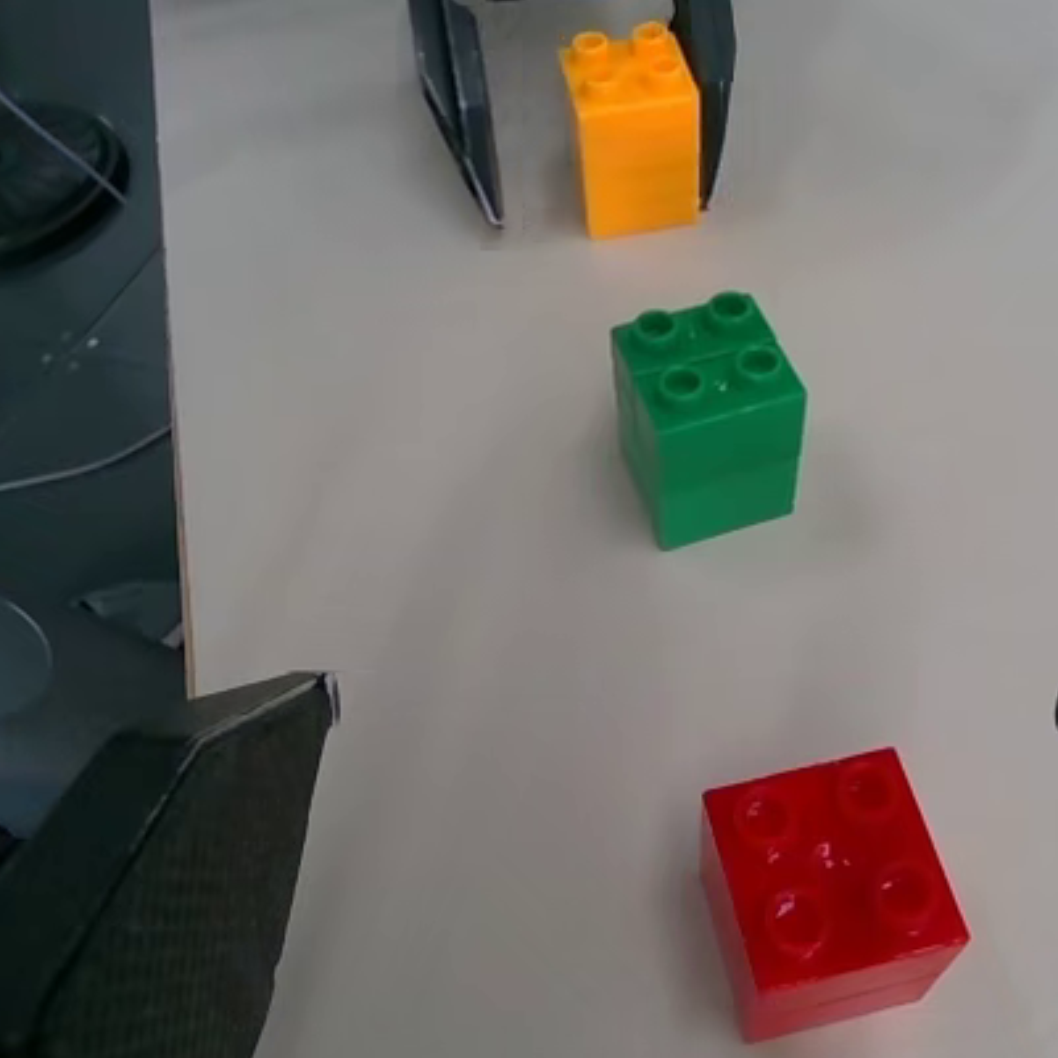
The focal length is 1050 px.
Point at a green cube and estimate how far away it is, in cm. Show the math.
Location: (711, 399)
Endpoints: (682, 313), (743, 526)
Size in the image = sqrt((743 - 682)^2 + (526 - 313)^2) = 222 px
Actual size ≈ 4.5 cm
Distance = focal length * actual size / size in the image = 1050 * 4.5 / 222 = 21.3 cm
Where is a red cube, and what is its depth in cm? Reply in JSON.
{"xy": [840, 922], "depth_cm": 14.3}
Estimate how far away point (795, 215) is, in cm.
28.0
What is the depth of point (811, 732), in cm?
19.5
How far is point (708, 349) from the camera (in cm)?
20.1
